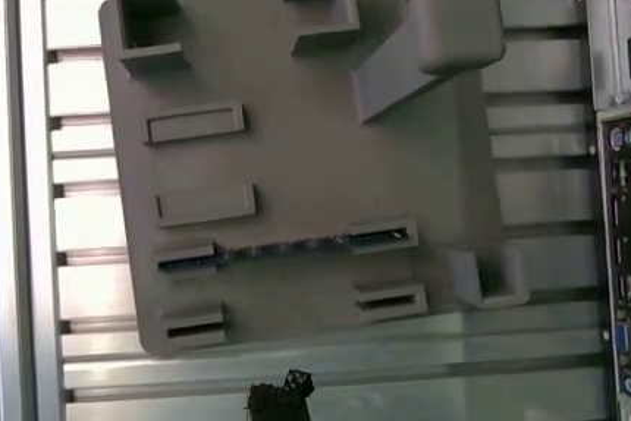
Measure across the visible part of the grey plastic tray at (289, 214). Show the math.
True size ≈ 21.4 cm
Edge pixels: (120, 175), (485, 129)
Size in pixels = sqrt((485 - 120)^2 + (175 - 129)^2) = 368 px
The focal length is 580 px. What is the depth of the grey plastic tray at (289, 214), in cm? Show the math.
Distance from the camera = focal length * true size / size in pixels = 580 * 21.4 / 368 = 33.7 cm
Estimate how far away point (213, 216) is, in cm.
32.2
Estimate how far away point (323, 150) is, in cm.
33.6
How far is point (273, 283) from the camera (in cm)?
33.3
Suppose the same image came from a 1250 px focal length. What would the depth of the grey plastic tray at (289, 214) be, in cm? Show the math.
Distance from the camera = focal length * true size / size in pixels = 1250 * 21.4 / 368 = 72.7 cm
